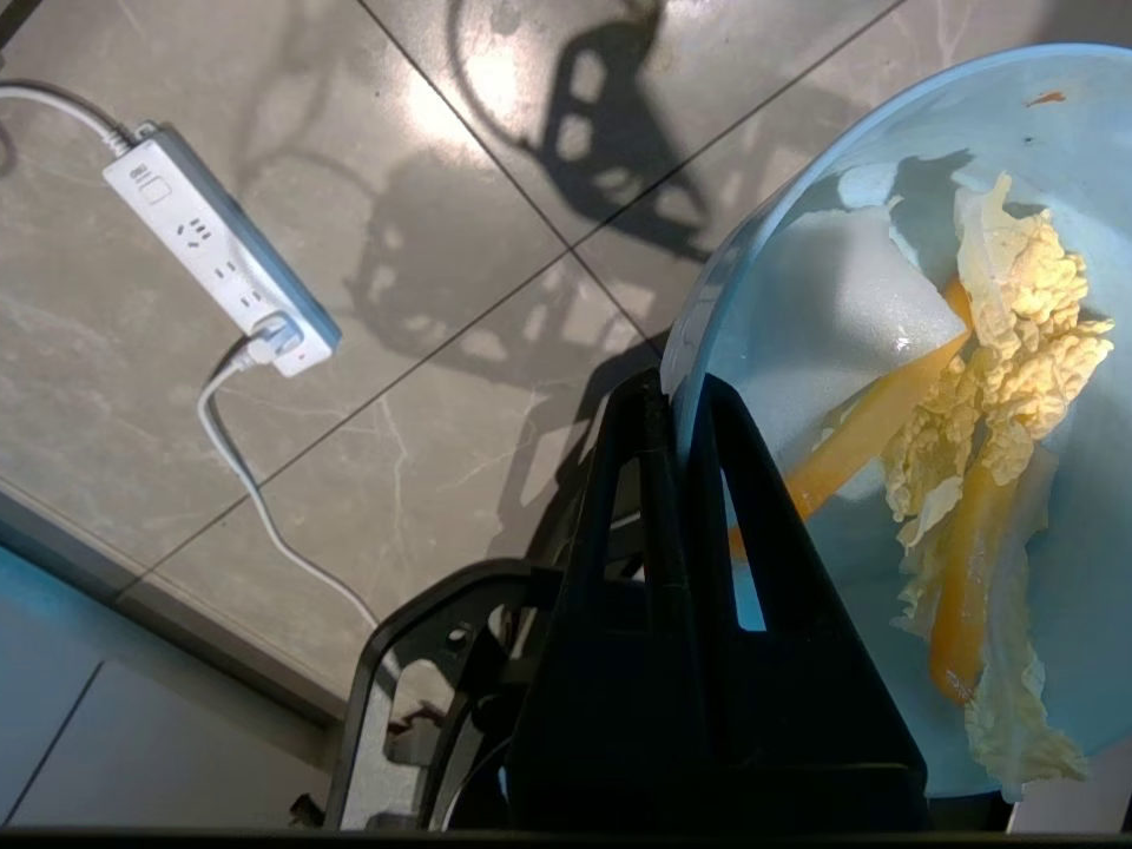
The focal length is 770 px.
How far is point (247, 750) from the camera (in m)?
0.875
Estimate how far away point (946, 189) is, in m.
0.142
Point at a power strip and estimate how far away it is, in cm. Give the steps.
Position in the image: (163, 181)
Edges: (195, 277), (253, 225)
Size in pixels = sqrt((253 - 195)^2 + (277 - 225)^2) = 78 px
True size: about 6.4 cm
Depth = focal length * true size / size in pixels = 770 * 6.4 / 78 = 63.2 cm
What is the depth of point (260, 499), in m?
0.818
